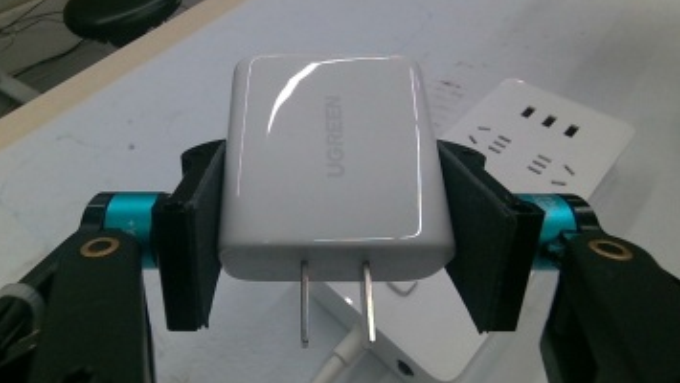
Query: Would swinging the camera left bring the white power strip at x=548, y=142 closer to the middle of the image?
Options: yes | no
Result: no
Query: If a curtain were drawn across the photo starting from the left edge, would the white power strip be hidden before the centre is?
Options: no | yes
Result: no
Query: Using a depth slice that isolates whichever of the white plug-in charger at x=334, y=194 and the white power strip is nearer, would the slice contain the white power strip?
Options: no | yes
Result: no
